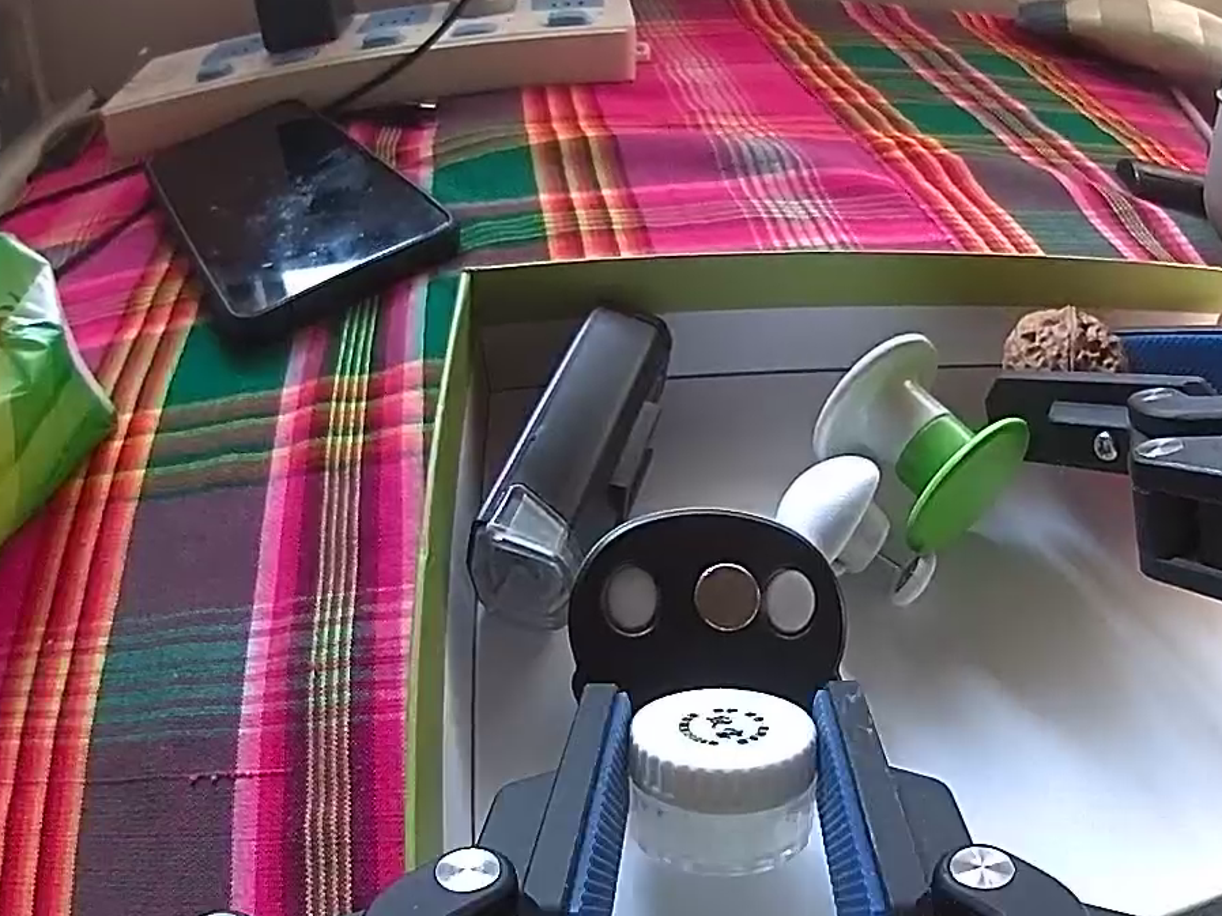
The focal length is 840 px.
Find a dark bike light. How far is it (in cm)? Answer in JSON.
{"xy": [577, 441], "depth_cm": 14.8}
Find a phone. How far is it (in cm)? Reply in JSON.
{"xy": [297, 223], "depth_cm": 23.1}
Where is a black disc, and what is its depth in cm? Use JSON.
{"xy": [706, 596], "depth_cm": 13.2}
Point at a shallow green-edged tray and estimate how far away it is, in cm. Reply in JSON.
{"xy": [448, 441], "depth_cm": 14.5}
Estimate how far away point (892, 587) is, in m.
0.16
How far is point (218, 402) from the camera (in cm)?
19.1
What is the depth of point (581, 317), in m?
0.18
